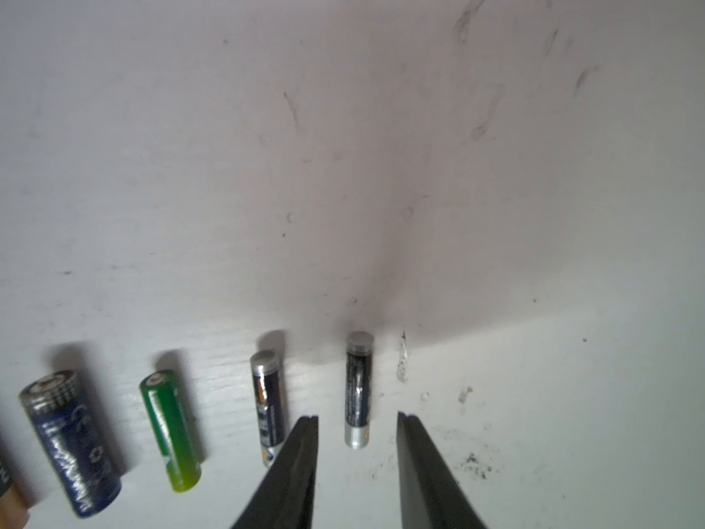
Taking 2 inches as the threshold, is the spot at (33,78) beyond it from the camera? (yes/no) Yes.
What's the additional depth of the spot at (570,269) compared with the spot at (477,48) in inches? Around 1.0 inches, I think.
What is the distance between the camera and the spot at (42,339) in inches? Approximately 3.8 inches.
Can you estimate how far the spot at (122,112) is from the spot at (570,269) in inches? About 6.3 inches apart.
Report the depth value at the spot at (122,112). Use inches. That's 3.3 inches.
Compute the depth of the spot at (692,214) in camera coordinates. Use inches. Close to 4.6 inches.
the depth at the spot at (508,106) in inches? Its depth is about 3.8 inches.
